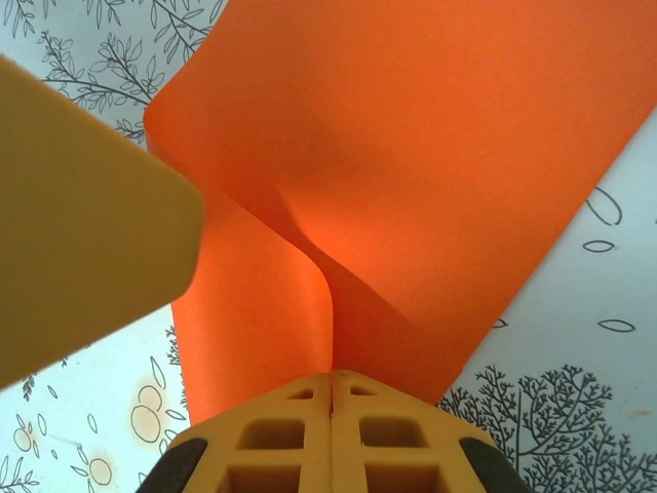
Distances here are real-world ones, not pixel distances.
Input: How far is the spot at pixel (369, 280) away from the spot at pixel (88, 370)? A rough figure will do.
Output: approximately 4 inches
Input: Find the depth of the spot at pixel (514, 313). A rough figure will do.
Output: approximately 3 inches
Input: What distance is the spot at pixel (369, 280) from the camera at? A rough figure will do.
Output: approximately 4 inches
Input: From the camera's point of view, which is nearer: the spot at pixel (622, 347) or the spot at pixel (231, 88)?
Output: the spot at pixel (622, 347)
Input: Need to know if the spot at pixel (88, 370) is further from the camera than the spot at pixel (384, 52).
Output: yes
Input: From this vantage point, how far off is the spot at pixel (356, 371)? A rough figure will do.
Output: approximately 4 inches
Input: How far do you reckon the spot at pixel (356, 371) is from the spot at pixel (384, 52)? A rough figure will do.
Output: approximately 3 inches
